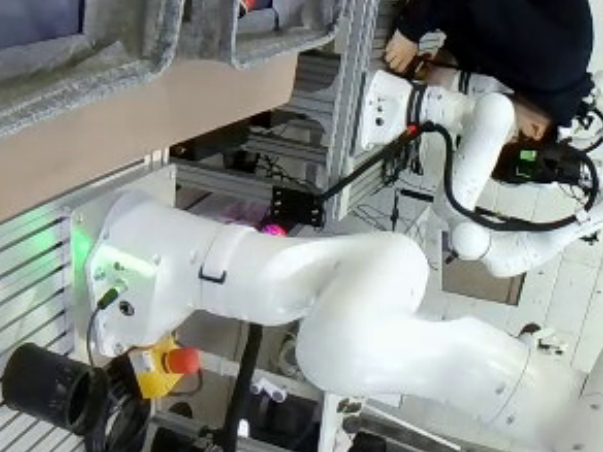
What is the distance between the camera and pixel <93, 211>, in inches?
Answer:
35.3 in
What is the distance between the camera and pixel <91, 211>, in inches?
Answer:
35.1 in
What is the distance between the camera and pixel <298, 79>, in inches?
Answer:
84.4 in
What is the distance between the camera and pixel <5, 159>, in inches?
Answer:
20.8 in
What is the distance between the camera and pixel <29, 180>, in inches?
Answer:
22.2 in
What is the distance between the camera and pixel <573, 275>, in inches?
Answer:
140.8 in
